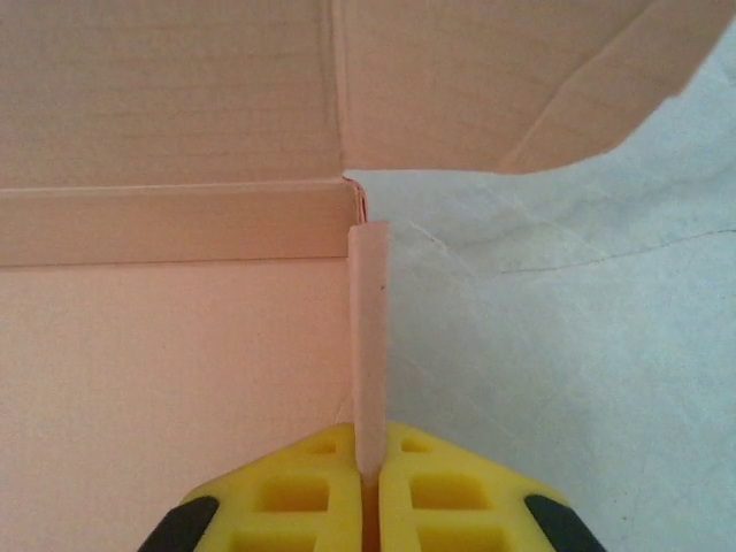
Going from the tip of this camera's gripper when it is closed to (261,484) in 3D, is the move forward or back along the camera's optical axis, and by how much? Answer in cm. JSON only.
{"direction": "back", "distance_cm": 2.5}

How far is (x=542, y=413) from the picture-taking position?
0.13 meters

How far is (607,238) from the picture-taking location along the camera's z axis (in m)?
0.13

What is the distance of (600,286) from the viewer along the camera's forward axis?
0.425 feet

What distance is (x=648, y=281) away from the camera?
12.6 centimetres

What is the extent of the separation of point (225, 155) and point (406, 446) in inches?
2.35

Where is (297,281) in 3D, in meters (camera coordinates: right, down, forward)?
(-0.016, 0.001, 0.113)

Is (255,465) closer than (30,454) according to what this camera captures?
Yes

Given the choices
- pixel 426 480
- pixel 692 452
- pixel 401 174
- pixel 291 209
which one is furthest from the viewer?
pixel 401 174

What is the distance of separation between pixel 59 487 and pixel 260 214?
83 millimetres

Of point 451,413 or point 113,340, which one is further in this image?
point 451,413

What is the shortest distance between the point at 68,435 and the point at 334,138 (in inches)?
3.87

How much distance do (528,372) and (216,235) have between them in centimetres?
9.5

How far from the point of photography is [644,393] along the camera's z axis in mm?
123

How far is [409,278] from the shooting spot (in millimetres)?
146

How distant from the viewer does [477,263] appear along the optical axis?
140 millimetres

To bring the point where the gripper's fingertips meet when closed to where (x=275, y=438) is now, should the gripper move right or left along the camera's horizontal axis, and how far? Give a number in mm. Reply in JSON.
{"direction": "left", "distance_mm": 22}

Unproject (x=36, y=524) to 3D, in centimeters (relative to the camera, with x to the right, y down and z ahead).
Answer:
(-7.9, 6.0, 10.9)

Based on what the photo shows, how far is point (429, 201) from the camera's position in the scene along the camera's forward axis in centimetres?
14.7

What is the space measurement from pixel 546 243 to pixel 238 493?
0.11m

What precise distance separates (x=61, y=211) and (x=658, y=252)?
150 millimetres

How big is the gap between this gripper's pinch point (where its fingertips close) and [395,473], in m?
0.02

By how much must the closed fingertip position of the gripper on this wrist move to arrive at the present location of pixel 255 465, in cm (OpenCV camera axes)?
(-1.9, -0.5, -2.0)

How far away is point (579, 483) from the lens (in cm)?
12.6

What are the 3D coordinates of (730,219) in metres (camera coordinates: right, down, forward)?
(0.101, -0.016, 0.122)

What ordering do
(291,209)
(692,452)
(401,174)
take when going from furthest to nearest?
(401,174), (692,452), (291,209)
